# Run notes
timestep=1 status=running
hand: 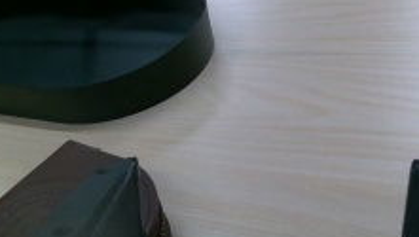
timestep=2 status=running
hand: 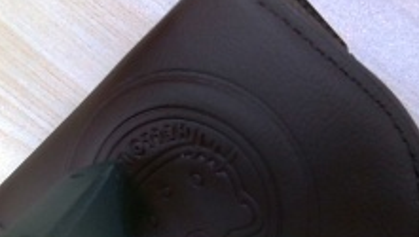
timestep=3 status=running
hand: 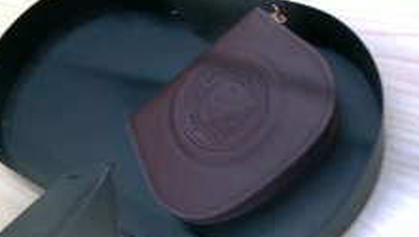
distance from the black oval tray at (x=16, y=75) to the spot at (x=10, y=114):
36 millimetres
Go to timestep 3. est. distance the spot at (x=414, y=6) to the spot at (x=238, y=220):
156 millimetres
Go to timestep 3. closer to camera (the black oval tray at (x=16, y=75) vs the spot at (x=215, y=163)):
the spot at (x=215, y=163)
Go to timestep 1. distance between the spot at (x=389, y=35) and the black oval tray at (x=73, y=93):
213 millimetres
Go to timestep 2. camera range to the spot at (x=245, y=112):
89 millimetres
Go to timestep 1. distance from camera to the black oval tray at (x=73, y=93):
260 millimetres
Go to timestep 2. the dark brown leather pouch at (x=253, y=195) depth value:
89 millimetres
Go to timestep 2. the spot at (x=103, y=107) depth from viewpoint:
106 millimetres
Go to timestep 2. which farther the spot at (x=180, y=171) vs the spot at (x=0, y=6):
the spot at (x=0, y=6)
